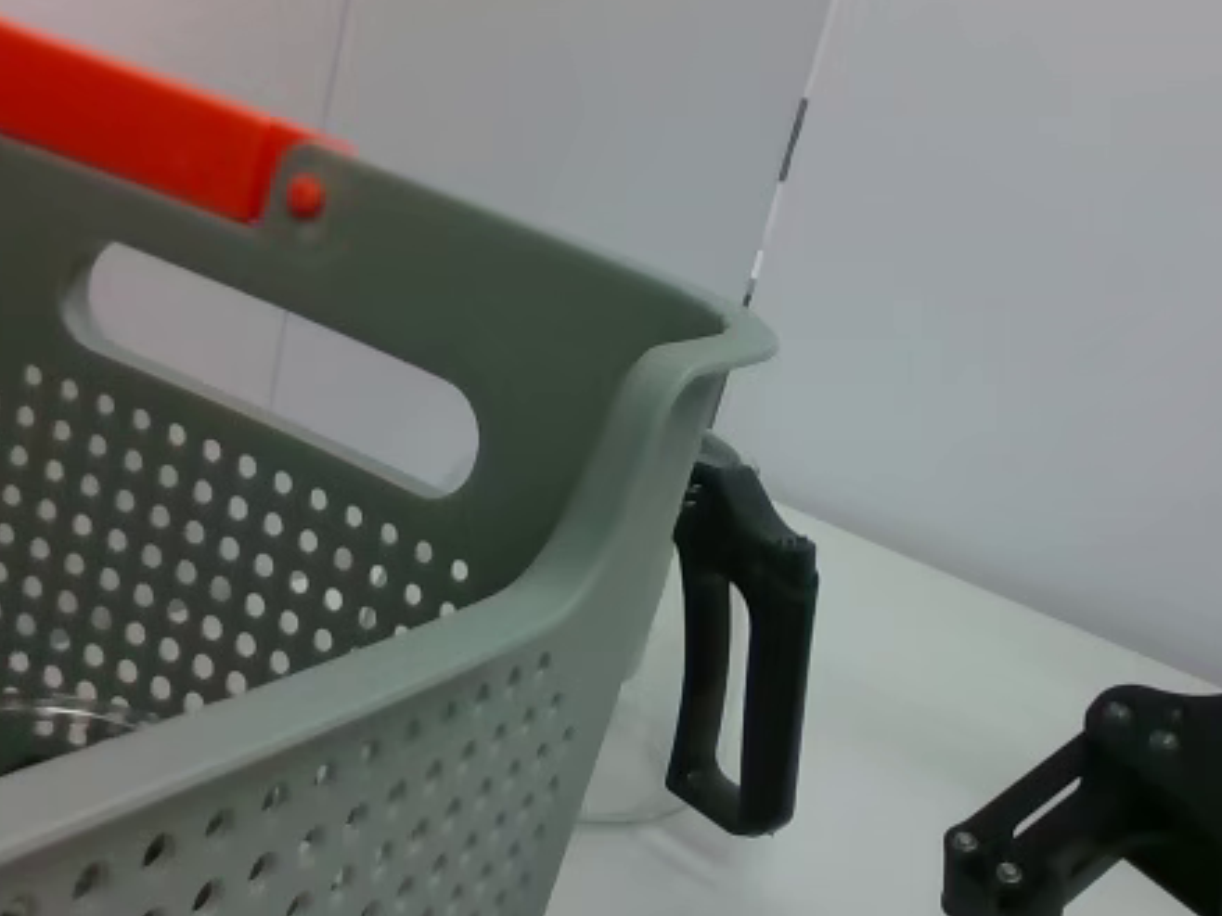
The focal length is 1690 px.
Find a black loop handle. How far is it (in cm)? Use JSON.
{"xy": [730, 535], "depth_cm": 49.1}
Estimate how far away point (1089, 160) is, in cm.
83.4
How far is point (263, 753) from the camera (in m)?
0.191
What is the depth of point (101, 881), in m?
0.186
